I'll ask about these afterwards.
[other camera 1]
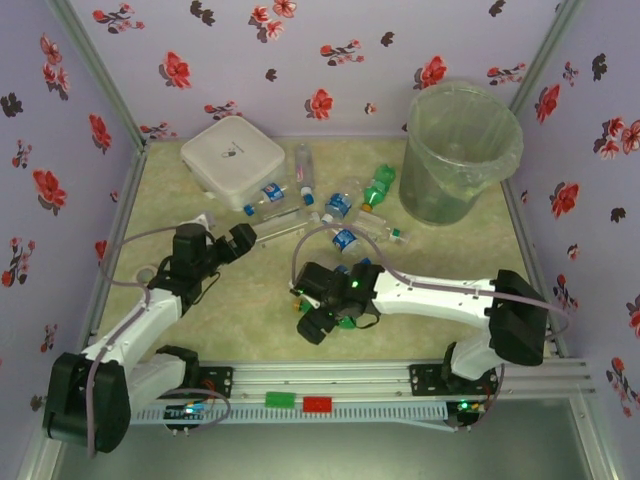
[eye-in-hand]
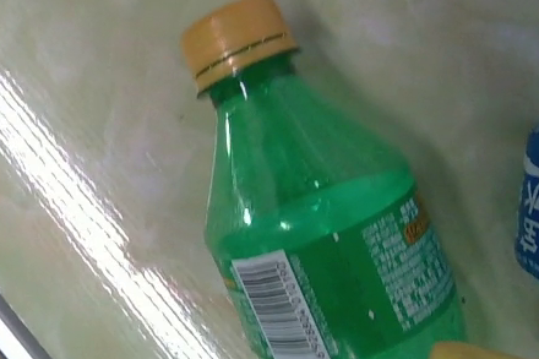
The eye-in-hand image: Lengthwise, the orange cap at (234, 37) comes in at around 0.029 metres.
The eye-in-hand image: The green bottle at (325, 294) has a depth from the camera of 0.114 metres.
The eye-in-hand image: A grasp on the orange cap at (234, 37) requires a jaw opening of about 0.017 metres.
